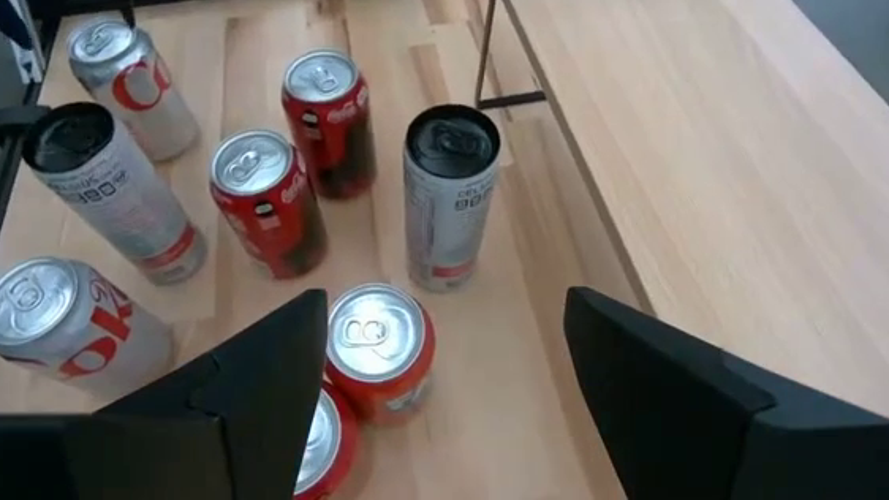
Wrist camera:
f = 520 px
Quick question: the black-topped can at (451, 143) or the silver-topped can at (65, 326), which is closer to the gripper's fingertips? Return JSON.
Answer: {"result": "black-topped can"}
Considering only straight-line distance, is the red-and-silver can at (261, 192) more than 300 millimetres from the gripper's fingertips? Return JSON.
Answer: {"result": false}
